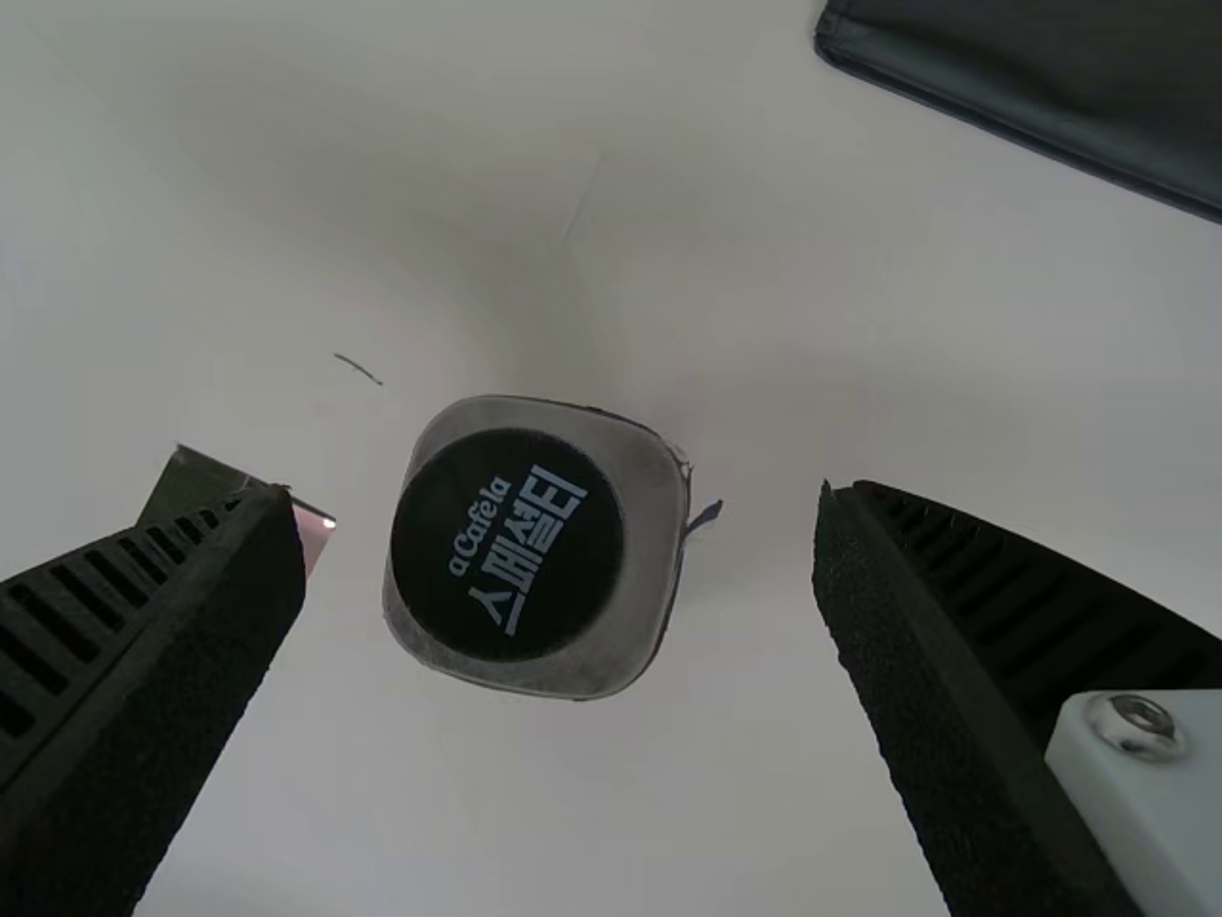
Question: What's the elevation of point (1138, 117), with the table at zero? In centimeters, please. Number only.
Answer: 2.6

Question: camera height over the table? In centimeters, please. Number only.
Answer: 28.6

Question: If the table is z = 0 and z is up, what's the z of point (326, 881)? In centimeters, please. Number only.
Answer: 0.0

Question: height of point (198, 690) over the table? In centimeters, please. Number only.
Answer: 20.0

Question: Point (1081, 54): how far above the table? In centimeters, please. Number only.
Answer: 4.3

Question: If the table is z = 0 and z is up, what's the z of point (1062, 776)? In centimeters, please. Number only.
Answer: 22.2

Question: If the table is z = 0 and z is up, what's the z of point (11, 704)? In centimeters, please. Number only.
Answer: 21.6

